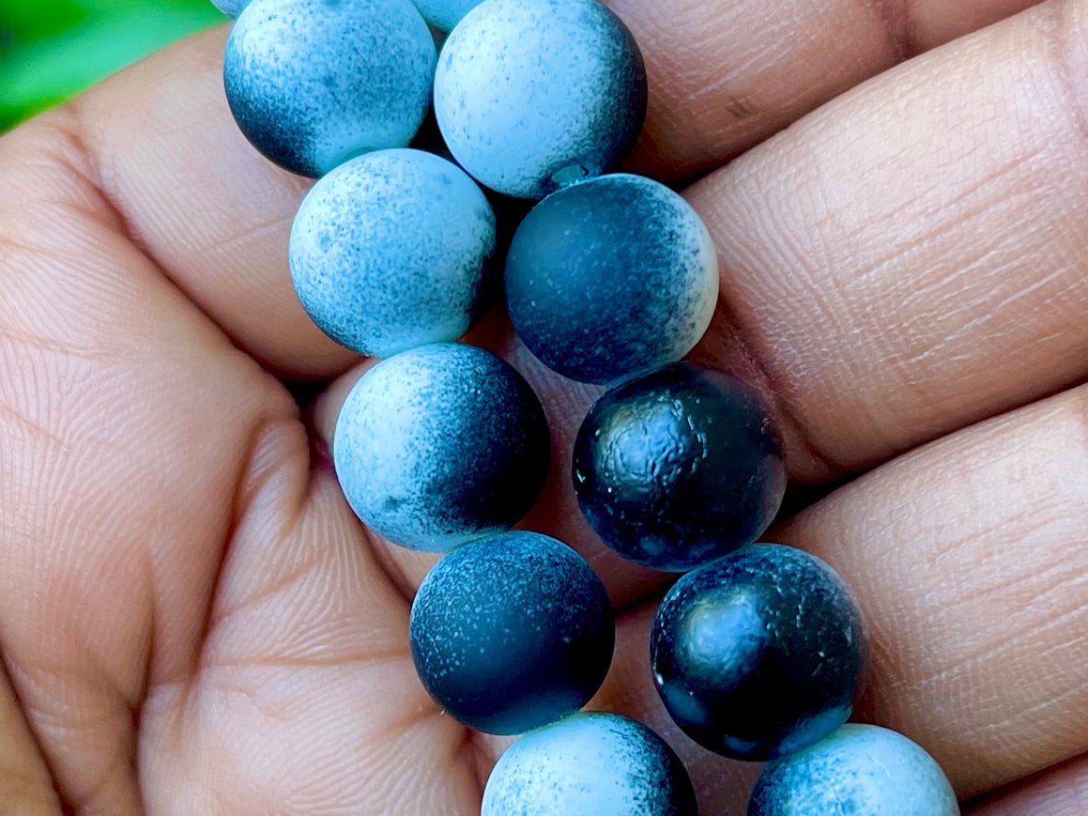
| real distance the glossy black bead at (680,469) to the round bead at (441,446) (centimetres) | 1.2 |
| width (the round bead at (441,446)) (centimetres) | 1.0 |
